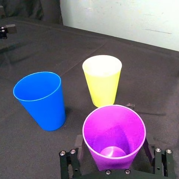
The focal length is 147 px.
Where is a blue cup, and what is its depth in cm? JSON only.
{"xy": [39, 99], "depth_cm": 18.1}
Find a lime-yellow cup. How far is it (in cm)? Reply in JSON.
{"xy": [101, 80], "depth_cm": 22.0}
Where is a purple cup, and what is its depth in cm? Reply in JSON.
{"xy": [113, 136], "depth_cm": 19.0}
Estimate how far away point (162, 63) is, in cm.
39.1
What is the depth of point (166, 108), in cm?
27.5
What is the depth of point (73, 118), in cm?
26.1
